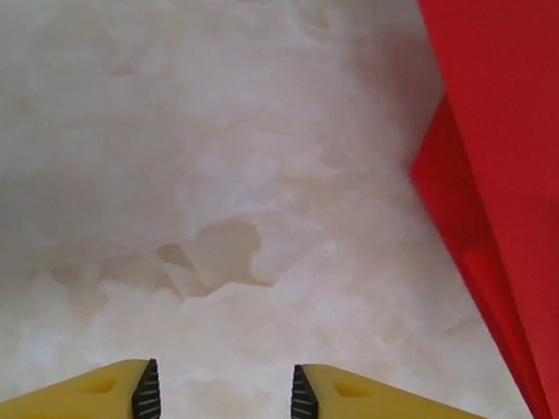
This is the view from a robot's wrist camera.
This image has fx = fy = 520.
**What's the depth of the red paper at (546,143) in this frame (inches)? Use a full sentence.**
The camera's distance to the red paper at (546,143) comes out to 6.7 inches.

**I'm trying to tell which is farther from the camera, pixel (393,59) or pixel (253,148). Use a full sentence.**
Of pixel (393,59) and pixel (253,148), the one farther from the camera is pixel (393,59).

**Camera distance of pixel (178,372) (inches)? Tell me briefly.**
The depth of pixel (178,372) is 7.1 inches.

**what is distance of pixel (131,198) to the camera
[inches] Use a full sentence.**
In this image, the depth of pixel (131,198) is roughly 7.1 inches.

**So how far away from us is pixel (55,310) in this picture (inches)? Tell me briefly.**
The z-distance from the camera to pixel (55,310) is 6.5 inches.

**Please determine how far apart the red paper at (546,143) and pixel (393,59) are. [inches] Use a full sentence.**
From the red paper at (546,143) to pixel (393,59) it is 3.3 inches.

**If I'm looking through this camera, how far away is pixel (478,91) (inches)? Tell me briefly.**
The picture puts pixel (478,91) at a depth of 6.9 inches.

